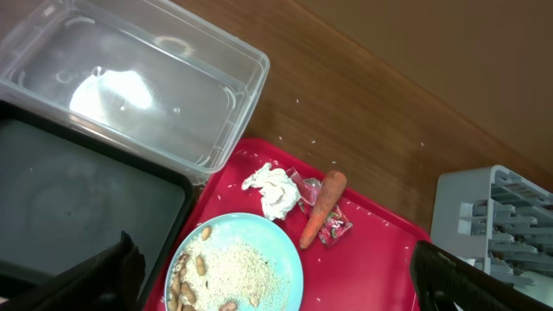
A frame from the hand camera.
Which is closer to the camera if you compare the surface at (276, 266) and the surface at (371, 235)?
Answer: The surface at (276, 266)
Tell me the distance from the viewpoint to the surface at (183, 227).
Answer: 37.6 centimetres
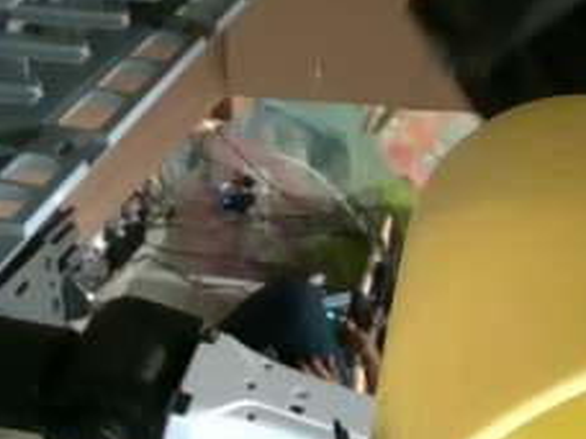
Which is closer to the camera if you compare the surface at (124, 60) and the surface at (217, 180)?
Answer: The surface at (124, 60)
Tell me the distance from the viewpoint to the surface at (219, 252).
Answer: 277.2 centimetres
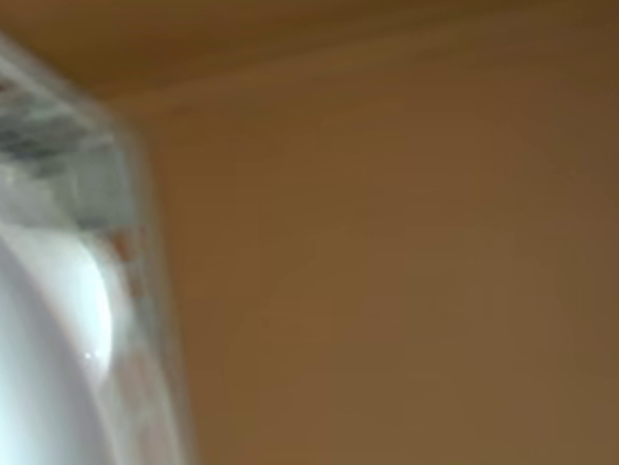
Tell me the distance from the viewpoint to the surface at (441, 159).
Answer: 76.6 centimetres
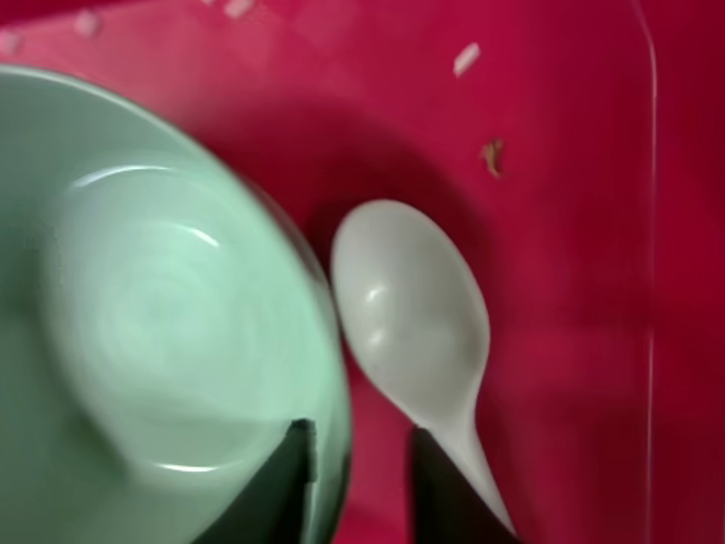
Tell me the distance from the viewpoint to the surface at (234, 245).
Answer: 11.9 centimetres
